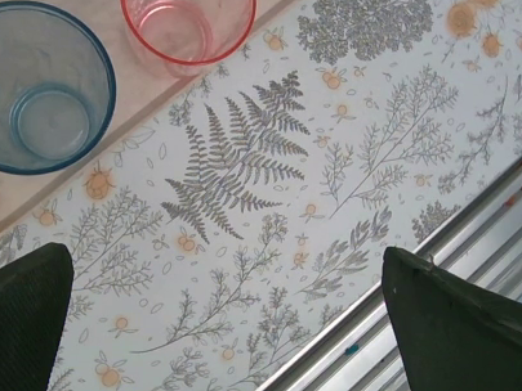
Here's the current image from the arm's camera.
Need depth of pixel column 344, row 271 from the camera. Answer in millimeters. around 437 millimeters
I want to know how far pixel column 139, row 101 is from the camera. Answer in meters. around 0.381 meters
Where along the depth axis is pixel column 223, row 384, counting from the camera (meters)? around 0.406 meters
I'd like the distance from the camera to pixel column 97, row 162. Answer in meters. around 0.375 meters
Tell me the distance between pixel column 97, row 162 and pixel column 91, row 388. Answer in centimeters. around 17.3 centimeters
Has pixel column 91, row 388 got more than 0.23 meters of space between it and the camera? yes
